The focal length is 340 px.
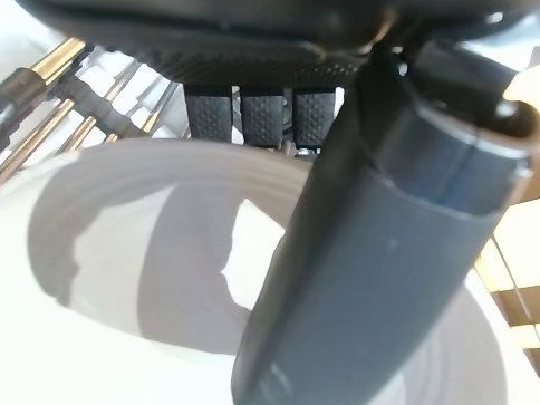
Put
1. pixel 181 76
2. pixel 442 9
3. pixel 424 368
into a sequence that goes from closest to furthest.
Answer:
1. pixel 442 9
2. pixel 181 76
3. pixel 424 368

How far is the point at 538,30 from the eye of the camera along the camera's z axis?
0.04 metres

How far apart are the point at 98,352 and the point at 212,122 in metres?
0.11

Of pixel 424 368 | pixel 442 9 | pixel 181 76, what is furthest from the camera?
pixel 424 368

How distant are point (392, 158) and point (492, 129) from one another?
0.01 meters

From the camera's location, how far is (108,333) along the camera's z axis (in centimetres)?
15.1

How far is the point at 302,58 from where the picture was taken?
6.0 centimetres

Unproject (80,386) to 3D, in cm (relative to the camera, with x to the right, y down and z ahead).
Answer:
(-7.8, 7.6, 15.2)

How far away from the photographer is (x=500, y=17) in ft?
0.14

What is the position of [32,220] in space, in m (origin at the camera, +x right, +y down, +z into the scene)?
(-0.074, 0.006, 0.116)

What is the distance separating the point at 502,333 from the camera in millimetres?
102

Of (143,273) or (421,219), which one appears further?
(143,273)

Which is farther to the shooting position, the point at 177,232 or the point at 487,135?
the point at 177,232

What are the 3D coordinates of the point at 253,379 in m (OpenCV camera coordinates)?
(-0.004, 0.043, 0.085)

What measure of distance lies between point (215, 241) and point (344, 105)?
0.271 ft

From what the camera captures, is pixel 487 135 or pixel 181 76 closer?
pixel 487 135

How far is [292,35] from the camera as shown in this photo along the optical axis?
0.169 ft

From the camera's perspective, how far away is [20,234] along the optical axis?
0.12 m

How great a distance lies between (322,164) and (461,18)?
0.096 ft

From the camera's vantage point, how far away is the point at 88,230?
127mm

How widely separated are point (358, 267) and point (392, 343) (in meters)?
0.02

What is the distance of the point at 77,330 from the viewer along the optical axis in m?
0.15
